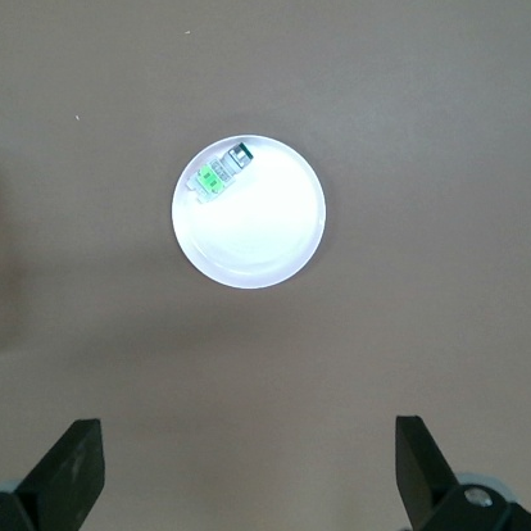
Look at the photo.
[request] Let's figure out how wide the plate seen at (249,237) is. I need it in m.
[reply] Something like 0.183 metres.
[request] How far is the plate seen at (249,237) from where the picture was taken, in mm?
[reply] Around 613 millimetres.
